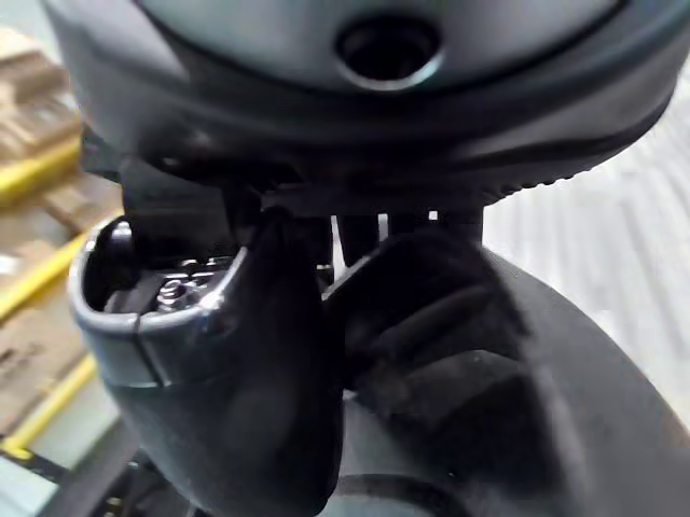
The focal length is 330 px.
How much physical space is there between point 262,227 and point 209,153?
1.6 centimetres

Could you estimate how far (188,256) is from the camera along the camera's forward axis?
0.204 ft

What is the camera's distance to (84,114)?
0.190 feet

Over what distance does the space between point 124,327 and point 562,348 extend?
3.97 inches

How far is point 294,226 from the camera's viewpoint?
0.240ft

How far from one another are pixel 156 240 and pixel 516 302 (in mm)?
91

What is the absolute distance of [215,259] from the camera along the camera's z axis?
6.0 centimetres

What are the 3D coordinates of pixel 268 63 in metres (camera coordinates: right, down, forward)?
(-0.012, -0.028, 0.045)

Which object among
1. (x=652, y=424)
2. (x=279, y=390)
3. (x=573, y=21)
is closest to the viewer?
(x=573, y=21)

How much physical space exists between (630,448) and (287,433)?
0.293 ft

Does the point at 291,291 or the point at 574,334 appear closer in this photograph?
the point at 291,291

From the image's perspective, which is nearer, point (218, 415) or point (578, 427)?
point (218, 415)

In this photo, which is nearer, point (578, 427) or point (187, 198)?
point (187, 198)

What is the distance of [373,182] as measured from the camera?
0.210ft

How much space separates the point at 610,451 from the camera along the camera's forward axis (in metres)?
0.082

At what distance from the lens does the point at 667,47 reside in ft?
0.159

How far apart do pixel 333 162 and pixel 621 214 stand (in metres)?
1.034

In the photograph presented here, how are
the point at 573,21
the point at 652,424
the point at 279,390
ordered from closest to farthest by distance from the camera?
the point at 573,21 < the point at 279,390 < the point at 652,424

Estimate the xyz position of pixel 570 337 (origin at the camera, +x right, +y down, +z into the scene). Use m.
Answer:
(0.061, 0.020, 0.091)

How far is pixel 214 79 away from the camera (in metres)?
0.047

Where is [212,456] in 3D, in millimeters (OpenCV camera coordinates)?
(-26, 36, 62)

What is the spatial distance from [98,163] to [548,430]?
0.421 ft

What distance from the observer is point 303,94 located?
0.048 m
